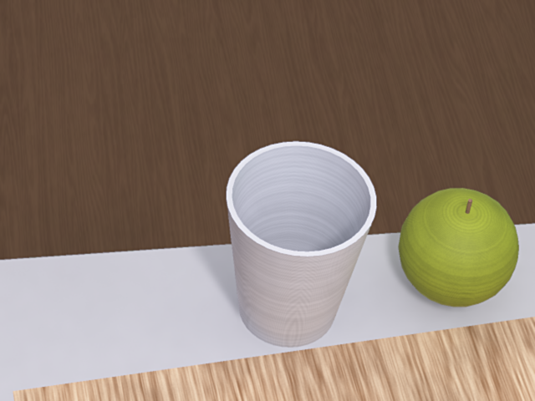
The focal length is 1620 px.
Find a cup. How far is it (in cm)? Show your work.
Position in the image: (296, 217)
Opposite edges: (295, 142), (317, 339)
Span in pixels = sqrt((317 - 295)^2 + (339 - 142)^2) = 198 px
True span ≈ 11.7 cm
Distance = focal length * true span / span in pixels = 1620 * 11.7 / 198 = 95.7 cm
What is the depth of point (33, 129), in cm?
215.2
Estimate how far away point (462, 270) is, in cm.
91.1
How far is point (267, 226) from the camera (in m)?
0.932
